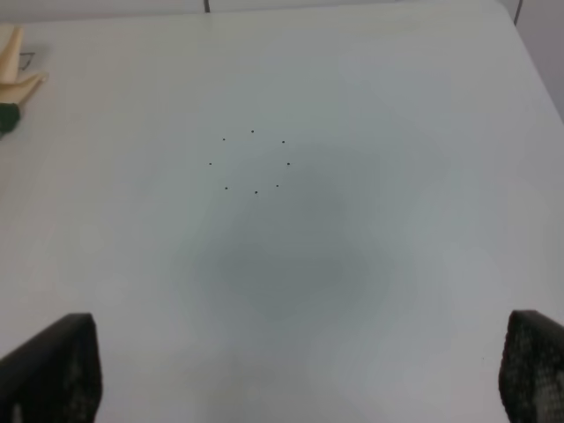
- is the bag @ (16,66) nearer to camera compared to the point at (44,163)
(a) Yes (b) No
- (b)
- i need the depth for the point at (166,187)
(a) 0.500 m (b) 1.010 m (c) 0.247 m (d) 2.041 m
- (a)
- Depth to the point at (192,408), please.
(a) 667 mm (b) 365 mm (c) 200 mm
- (b)
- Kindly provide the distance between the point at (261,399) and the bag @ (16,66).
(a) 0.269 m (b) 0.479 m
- (b)
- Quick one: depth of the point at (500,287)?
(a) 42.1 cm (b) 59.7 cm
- (a)
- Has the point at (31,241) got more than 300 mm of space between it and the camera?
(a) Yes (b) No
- (a)
